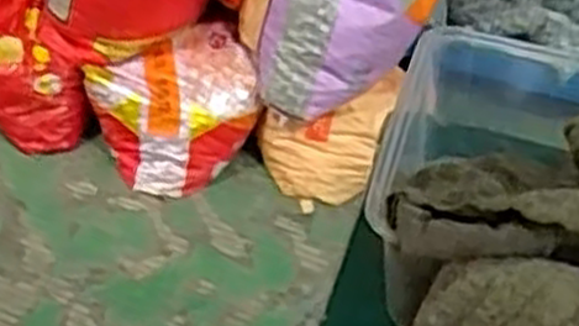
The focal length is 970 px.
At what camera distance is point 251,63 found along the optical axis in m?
1.765

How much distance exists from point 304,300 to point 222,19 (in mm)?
598

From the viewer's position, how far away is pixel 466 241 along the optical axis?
12.91 inches

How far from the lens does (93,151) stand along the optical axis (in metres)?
1.743

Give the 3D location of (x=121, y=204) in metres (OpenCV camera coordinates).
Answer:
(-0.289, 0.070, 1.649)

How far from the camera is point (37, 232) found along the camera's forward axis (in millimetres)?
1553

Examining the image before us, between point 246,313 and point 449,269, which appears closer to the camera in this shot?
point 449,269

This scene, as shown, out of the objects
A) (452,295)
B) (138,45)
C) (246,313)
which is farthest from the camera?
(138,45)

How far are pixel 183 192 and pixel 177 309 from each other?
1.077 feet

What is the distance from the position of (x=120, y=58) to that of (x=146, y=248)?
1.263 ft

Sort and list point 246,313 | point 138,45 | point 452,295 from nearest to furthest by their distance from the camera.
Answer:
point 452,295 → point 246,313 → point 138,45

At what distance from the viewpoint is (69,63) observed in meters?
1.759

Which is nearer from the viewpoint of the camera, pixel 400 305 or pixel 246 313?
pixel 400 305

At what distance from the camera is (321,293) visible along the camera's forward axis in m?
1.460

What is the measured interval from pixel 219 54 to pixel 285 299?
52.6 centimetres

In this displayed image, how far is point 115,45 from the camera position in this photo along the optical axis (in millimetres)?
1738

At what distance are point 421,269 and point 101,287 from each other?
114.3cm

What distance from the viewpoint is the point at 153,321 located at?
1.381 meters

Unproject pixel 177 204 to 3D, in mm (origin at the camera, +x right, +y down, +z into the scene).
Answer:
(-192, 70, 1649)

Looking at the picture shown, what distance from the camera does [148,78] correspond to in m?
1.713

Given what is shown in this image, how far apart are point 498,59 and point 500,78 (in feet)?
0.145

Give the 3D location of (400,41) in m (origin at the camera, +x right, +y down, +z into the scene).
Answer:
(0.181, -0.201, 1.675)

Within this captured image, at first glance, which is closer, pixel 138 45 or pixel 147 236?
pixel 147 236
